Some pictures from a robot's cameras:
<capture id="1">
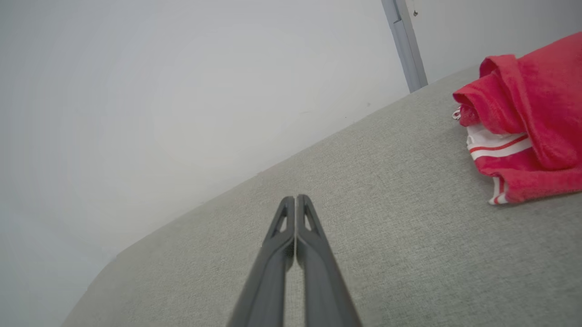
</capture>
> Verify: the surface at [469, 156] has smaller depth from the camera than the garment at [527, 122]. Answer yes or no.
No
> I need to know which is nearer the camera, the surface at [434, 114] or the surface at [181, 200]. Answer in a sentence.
Between the surface at [434, 114] and the surface at [181, 200], the one more in the foreground is the surface at [434, 114].
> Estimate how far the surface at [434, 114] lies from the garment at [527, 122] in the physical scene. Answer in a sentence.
The distance of the garment at [527, 122] from the surface at [434, 114] is about 14.1 centimetres.
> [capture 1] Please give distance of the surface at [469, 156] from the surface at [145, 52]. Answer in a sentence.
Going straight from the surface at [469, 156] to the surface at [145, 52] covers 62.7 centimetres.
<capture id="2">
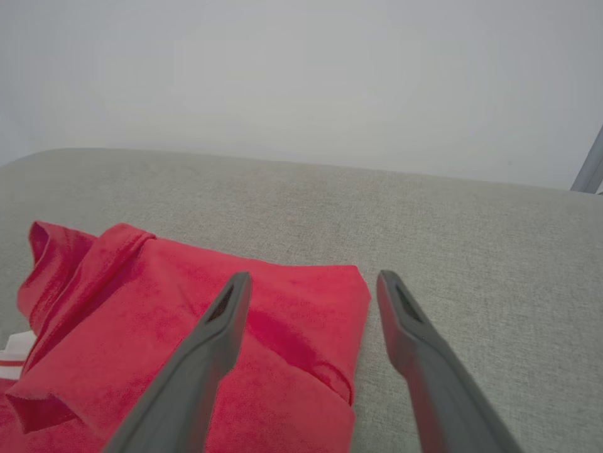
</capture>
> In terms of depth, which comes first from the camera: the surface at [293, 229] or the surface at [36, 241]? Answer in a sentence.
Between the surface at [293, 229] and the surface at [36, 241], the one closer to the camera is the surface at [36, 241].
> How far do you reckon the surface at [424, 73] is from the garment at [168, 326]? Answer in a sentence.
The distance of the surface at [424, 73] from the garment at [168, 326] is about 47.5 centimetres.
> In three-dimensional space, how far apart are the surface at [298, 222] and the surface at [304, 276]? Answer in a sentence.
As the crow flies, the surface at [298, 222] to the surface at [304, 276] is 10.9 centimetres.
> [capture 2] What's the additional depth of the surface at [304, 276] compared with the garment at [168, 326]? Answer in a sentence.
How much farther the surface at [304, 276] is than the garment at [168, 326] from the camera: 4.8 centimetres.
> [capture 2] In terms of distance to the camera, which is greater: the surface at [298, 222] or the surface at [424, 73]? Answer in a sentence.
Between the surface at [298, 222] and the surface at [424, 73], the greater distance from the camera belongs to the surface at [424, 73].
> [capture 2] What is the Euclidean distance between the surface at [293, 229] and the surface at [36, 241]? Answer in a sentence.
The segment joining the surface at [293, 229] and the surface at [36, 241] has a length of 18.5 centimetres.
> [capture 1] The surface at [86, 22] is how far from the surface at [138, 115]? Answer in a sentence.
The surface at [138, 115] and the surface at [86, 22] sit about 21.4 centimetres from each other.
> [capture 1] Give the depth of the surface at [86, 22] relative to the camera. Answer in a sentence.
The surface at [86, 22] sits 45.0 centimetres from the camera.
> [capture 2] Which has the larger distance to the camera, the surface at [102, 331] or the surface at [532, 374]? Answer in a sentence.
Looking at the surface at [102, 331] and the surface at [532, 374], the one further back is the surface at [532, 374].
